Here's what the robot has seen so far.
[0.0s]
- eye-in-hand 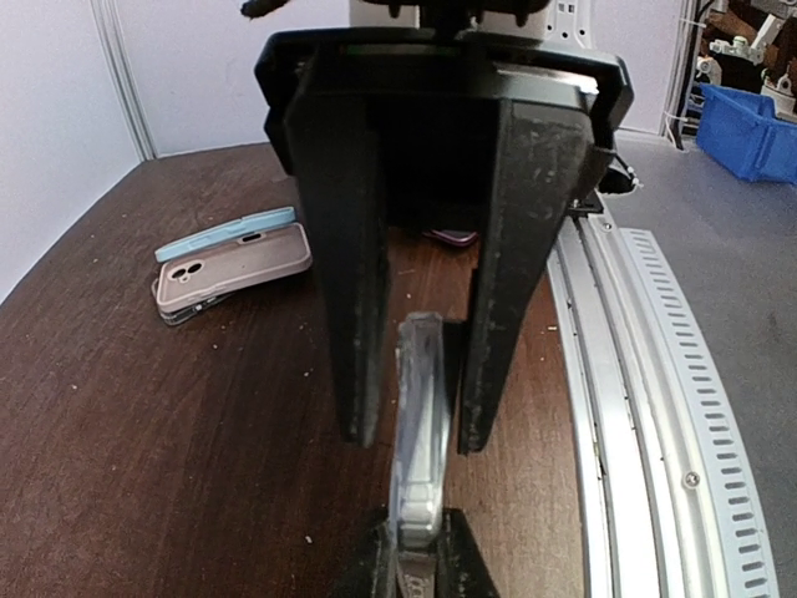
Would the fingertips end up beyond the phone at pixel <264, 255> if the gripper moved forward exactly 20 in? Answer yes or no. Yes.
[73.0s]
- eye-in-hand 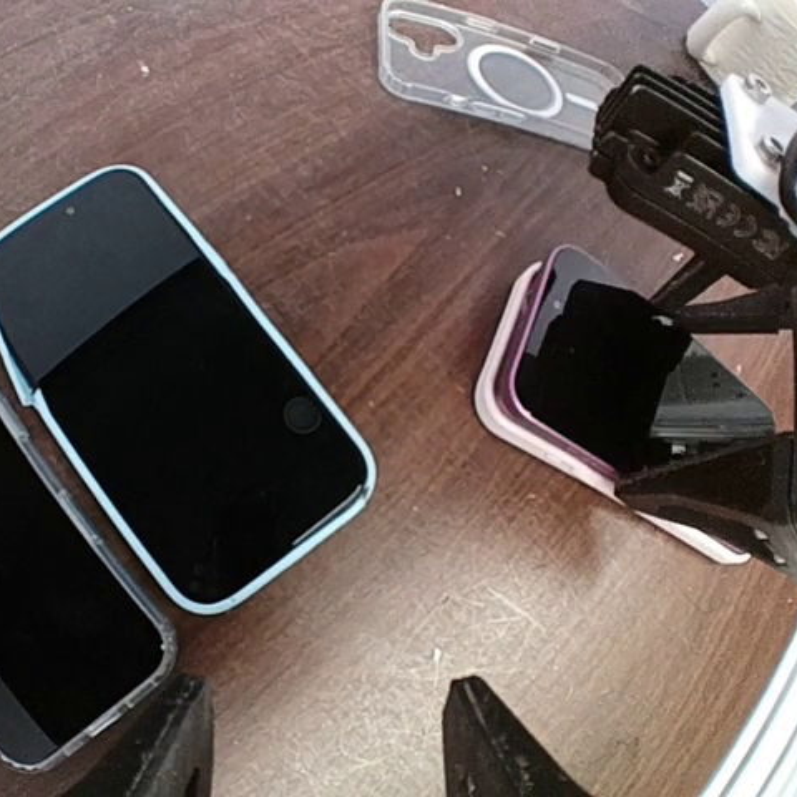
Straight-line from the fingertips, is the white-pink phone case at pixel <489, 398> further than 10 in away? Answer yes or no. No.
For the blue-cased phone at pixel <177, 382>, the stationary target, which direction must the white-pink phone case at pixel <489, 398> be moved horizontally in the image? Left.
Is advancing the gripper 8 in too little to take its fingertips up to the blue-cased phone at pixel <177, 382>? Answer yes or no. No.
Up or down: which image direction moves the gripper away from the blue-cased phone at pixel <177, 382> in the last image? Down.
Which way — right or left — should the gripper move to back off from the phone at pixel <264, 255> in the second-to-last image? Right.
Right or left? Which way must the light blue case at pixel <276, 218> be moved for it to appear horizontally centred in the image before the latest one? Right.
